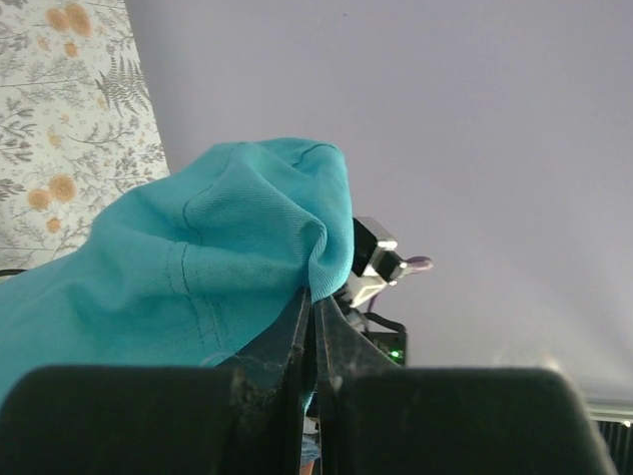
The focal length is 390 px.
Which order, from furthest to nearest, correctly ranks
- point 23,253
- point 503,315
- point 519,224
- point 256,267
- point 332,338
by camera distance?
point 503,315 > point 519,224 > point 23,253 > point 256,267 > point 332,338

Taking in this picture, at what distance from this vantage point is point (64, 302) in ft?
0.529

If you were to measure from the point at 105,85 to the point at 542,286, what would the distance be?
0.862 m

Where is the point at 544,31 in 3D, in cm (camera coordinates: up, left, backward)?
(32.0, -35.5, -59.8)

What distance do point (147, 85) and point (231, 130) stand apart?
18.3 centimetres

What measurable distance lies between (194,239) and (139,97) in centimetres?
67.4

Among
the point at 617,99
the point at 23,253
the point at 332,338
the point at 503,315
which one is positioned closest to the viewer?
the point at 332,338

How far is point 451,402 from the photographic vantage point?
0.103ft

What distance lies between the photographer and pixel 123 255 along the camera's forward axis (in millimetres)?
158

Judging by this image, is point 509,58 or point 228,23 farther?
point 228,23

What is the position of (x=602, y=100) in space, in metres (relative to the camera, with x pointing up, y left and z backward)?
(0.218, -0.456, -0.610)

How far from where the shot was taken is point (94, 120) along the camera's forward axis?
61.9 centimetres

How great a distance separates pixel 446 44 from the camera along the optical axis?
63.9cm

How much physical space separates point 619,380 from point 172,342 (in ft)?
3.079

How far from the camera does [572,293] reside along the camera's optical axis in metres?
0.729

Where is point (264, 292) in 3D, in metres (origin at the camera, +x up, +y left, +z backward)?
(-0.021, 0.020, -0.149)

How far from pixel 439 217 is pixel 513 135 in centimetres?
18.9

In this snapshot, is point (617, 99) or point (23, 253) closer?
point (23, 253)

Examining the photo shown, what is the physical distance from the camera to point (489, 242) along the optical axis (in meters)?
0.734

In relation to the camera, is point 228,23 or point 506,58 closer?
point 506,58

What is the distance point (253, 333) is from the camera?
0.150 meters

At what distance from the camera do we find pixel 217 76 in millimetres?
750

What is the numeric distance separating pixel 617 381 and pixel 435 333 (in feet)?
1.209
